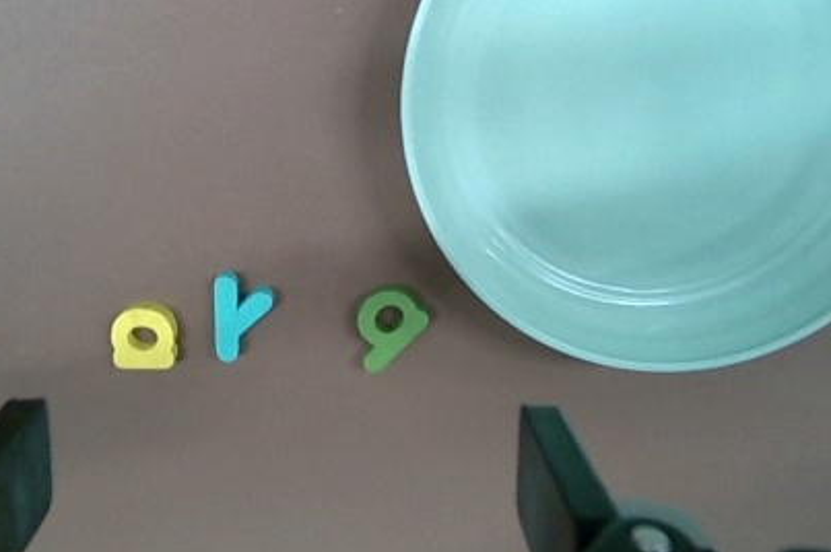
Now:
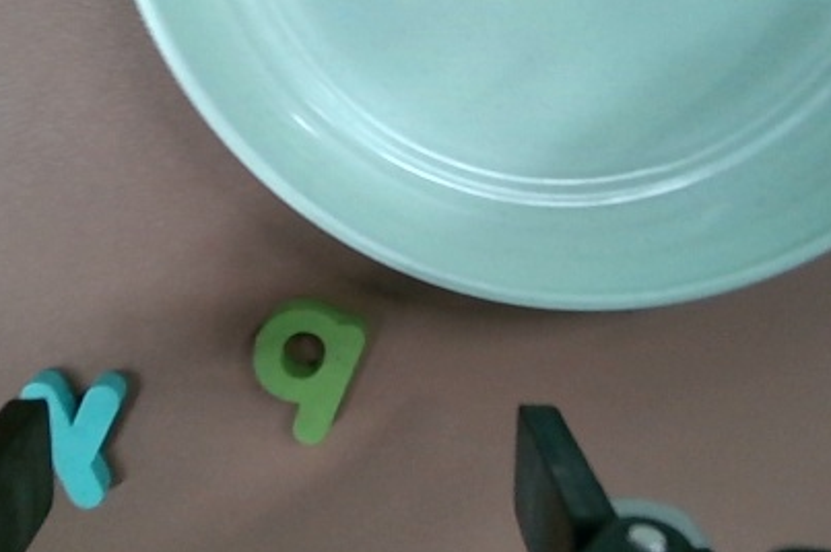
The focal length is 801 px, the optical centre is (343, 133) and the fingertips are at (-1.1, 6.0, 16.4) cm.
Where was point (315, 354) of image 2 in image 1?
[392, 320]
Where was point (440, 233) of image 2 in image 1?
[500, 282]
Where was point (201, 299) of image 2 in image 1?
[339, 263]
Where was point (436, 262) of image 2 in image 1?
[495, 298]
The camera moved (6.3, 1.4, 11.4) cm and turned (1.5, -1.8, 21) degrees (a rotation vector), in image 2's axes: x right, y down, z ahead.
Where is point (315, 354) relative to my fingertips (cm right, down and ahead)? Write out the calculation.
Same point in image 1: (392, 320)
Lens distortion: small
Without the rotation = (392, 320) rotated by (-1.5, 1.8, -21) degrees = (485, 308)
Parallax in x = 485 - 315 = 170 px
Pixels from centre = 485 - 343 = 142 px
Depth = (focal length · move right - pixels from centre · move ahead) / parallax = (801 · 6.3 - 142 · 11.4) / 170 = (5046.3 - 1618.8) / 170 = 3427.5 / 170 = 20.2 cm
Right of the camera = (x - centre x) · depth / focal length = (315 - 343) · 20.2 / 801 = -0.7 cm
Down from the camera = (y - centre y) · depth / focal length = (354 - 133) · 20.2 / 801 = 5.6 cm
Offset = (right, down, depth) - fingertips = (-0.7, 5.6, 20.2) - (-1.1, 6.0, 16.4) = (0.4, -0.4, 3.8) cm
Would the fingertips close on that exact spot? no
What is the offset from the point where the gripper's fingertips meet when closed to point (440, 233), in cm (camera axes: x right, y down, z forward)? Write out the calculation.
Same point in image 1: (500, 282)
Lens distortion: small
Without the rotation = (500, 282) rotated by (-1.5, 1.8, -21) degrees = (574, 233)
Parallax in x = 574 - 440 = 134 px
Pixels from centre = 574 - 343 = 231 px
Depth = (focal length · move right - pixels from centre · move ahead) / parallax = (801 · 6.3 - 231 · 11.4) / 134 = (5046.3 - 2633.4) / 134 = 2412.9 / 134 = 18.0 cm
Right of the camera = (x - centre x) · depth / focal length = (440 - 343) · 18.0 / 801 = 2.2 cm
Down from the camera = (y - centre y) · depth / focal length = (233 - 133) · 18.0 / 801 = 2.2 cm
Offset = (right, down, depth) - fingertips = (2.2, 2.2, 18.0) - (-1.1, 6.0, 16.4) = (3.3, -3.8, 1.6) cm
Would the fingertips close on that exact spot? no
